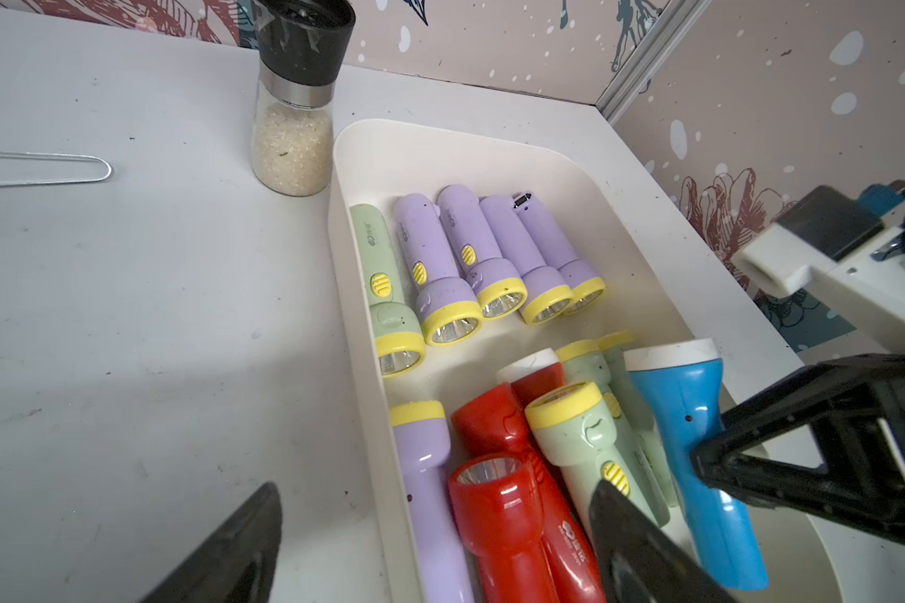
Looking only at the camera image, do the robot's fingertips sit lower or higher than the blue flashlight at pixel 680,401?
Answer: lower
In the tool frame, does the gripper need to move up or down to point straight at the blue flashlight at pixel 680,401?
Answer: down
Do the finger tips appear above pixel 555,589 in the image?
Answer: yes
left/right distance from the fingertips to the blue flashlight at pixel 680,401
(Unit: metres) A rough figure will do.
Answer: right by 0.13 metres
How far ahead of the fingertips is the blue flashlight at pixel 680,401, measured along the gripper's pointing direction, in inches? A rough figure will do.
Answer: 3 inches
